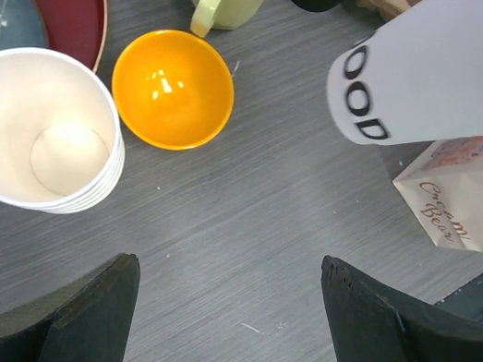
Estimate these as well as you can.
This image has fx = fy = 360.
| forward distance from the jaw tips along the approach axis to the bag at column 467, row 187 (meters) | 0.174 |
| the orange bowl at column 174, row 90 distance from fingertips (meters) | 0.272 |
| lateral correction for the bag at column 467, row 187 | right |
